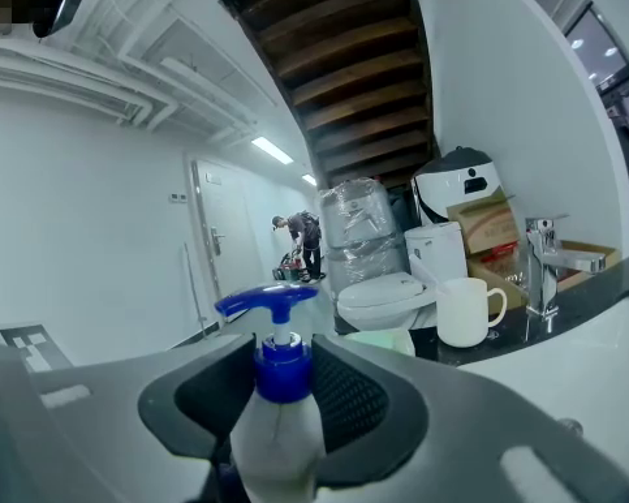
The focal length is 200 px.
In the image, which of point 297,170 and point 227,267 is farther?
point 297,170

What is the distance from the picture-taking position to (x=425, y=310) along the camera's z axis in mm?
986

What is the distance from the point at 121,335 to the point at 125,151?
157.4cm

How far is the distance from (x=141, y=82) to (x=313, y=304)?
2710 mm

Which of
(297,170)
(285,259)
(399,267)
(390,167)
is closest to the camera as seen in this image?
(399,267)

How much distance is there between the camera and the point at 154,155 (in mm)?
1447

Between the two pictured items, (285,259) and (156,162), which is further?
(285,259)

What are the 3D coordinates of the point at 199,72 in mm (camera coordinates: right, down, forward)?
(-945, -1555, 1143)

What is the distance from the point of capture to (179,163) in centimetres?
173.8

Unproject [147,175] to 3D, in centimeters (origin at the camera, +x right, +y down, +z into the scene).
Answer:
(-154.8, -71.0, 138.5)

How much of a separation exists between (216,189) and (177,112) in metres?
1.034

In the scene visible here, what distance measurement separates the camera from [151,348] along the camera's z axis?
1219mm

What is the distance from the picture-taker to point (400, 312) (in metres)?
0.893

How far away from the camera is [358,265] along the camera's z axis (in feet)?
4.280

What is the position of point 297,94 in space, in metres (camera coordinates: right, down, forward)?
(-0.109, -1.327, 1.388)

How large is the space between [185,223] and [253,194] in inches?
56.15

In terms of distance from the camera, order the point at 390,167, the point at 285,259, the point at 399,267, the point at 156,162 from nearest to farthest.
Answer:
the point at 399,267 < the point at 156,162 < the point at 390,167 < the point at 285,259

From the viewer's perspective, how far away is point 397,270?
126.4cm

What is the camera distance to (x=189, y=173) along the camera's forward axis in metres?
1.867

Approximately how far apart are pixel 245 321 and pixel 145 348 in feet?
3.503

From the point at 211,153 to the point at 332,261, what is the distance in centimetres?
220.5

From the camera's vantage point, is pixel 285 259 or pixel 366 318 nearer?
pixel 366 318

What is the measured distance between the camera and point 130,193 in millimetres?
1223
